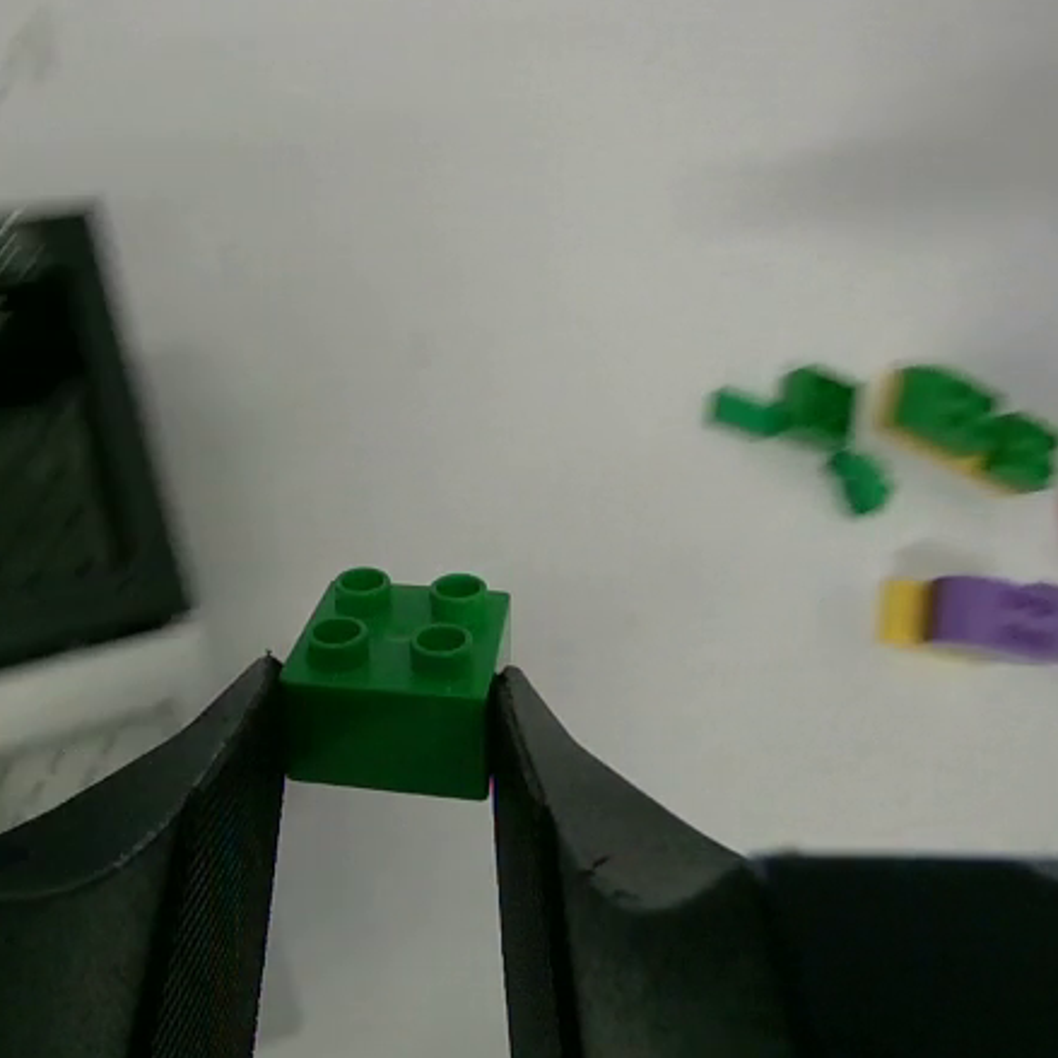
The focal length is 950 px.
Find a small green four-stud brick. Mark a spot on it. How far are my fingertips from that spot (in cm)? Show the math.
Where the fingertips would meet: pixel (390, 679), depth ~ 14.9 cm
Small green four-stud brick: pixel (396, 683), depth ~ 13.7 cm
Forward = object depth - fingertip depth = 13.7 - 14.9 = -1.2 cm
Right of the fingertips ~ 0.1 cm
Down from the fingertips ~ -0.1 cm
Distance = sqrt(forward**2 + right**2 + down**2) = sqrt((-1.2)**2 + 0.1**2 + (-0.1)**2) = 1.2 cm
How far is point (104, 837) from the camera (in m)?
0.08
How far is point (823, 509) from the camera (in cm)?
46.7
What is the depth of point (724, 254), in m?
0.46
